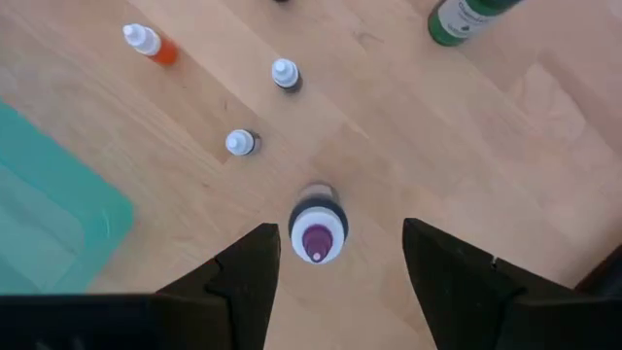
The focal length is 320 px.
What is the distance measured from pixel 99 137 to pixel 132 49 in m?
0.076

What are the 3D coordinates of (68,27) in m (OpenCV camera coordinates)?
(-0.193, -0.117, 0.247)

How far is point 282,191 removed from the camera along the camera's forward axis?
259 mm

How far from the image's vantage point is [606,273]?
255mm

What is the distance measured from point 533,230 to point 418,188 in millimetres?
104

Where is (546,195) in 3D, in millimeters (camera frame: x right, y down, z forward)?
(193, 16, 257)

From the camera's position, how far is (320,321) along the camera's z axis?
271 mm

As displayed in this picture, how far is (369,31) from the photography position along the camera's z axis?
24.7 cm

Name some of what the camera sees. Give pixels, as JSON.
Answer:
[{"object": "upright bottle", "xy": [318, 233]}]

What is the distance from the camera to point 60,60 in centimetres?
24.9

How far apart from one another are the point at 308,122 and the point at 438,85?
4.25 inches

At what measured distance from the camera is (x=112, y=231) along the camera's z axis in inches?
10.33

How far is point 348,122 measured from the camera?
25.4 cm

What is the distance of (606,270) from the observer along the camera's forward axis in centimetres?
25.5

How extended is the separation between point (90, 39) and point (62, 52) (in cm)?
2.6
